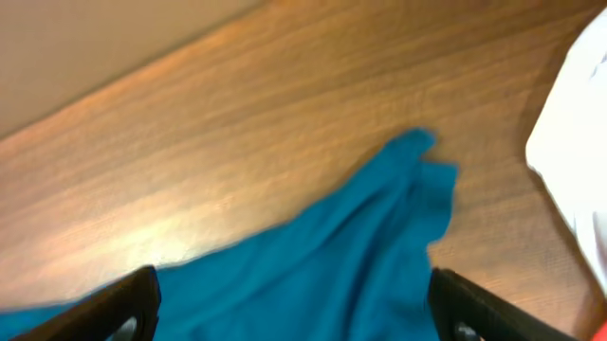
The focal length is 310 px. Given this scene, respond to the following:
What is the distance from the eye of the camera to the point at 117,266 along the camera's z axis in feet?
0.955

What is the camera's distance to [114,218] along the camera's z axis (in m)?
0.301

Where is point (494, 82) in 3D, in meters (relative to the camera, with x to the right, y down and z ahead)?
(0.148, -0.066, 0.232)

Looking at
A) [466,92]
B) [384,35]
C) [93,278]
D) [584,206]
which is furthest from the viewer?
[93,278]

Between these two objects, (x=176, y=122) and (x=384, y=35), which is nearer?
(x=384, y=35)

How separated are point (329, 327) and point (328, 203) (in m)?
0.093

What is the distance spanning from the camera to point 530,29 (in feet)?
0.762

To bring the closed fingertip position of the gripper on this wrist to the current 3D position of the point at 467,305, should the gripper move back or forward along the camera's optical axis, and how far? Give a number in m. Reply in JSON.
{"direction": "back", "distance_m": 0.019}

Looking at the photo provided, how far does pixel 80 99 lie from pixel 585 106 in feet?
1.515

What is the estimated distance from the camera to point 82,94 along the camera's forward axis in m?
0.337

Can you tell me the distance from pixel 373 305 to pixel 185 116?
9.33 inches

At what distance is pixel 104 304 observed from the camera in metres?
0.068

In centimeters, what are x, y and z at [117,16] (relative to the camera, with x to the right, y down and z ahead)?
(-15.7, -13.1, 26.0)

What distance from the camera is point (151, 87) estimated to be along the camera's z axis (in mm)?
317

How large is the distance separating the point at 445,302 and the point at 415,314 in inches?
5.94

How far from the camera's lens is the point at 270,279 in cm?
24.8

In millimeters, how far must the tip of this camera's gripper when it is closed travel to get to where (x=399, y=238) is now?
147

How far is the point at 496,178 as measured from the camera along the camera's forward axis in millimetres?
221

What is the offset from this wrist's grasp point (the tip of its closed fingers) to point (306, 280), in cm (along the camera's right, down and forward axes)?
(0.5, 5.2, 14.6)

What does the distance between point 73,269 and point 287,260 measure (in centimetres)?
22.5

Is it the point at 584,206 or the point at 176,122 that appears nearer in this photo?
the point at 584,206

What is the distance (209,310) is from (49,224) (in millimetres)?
207

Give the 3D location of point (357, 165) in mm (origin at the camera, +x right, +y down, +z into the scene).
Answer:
(46, -4, 249)

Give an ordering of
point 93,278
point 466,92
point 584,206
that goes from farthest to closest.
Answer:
point 93,278
point 466,92
point 584,206

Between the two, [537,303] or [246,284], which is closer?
[537,303]

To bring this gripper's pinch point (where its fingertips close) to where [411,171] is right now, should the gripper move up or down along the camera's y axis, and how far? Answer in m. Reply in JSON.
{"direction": "up", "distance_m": 0.033}

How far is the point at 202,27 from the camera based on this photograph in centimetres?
30.6
